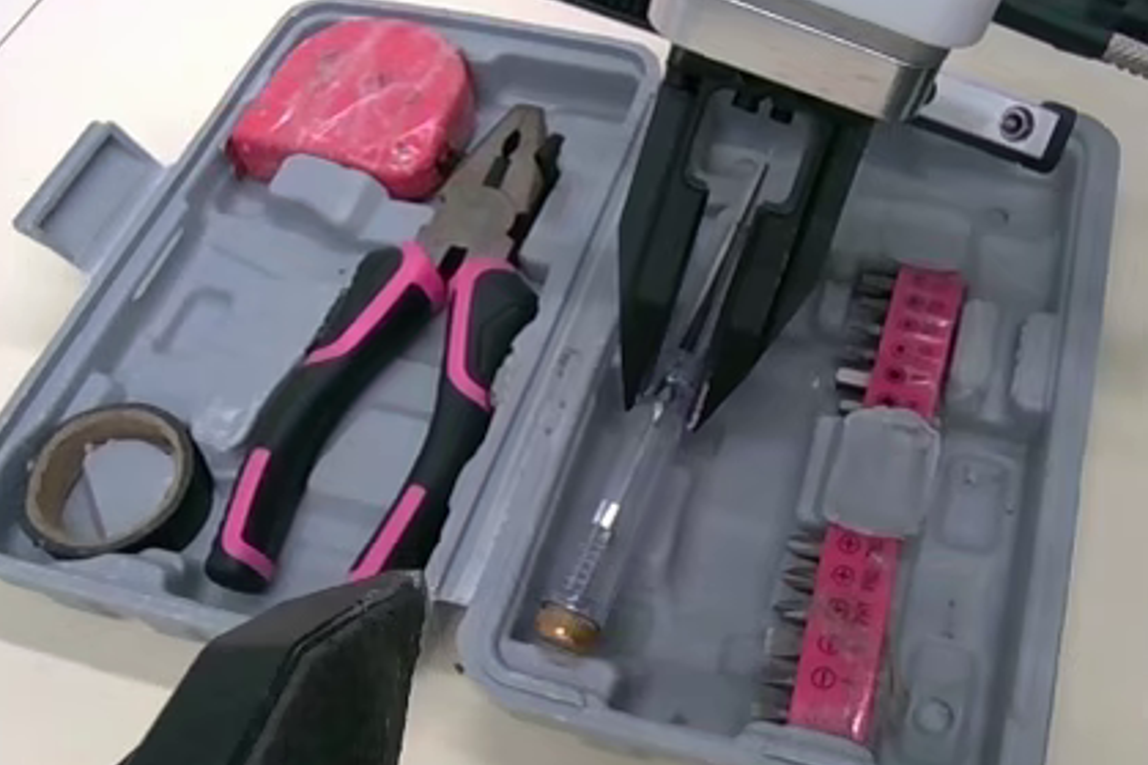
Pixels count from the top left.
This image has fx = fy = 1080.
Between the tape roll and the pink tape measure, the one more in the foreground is the tape roll.
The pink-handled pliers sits 26.0 cm from the camera.
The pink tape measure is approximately 6.2 cm in width.
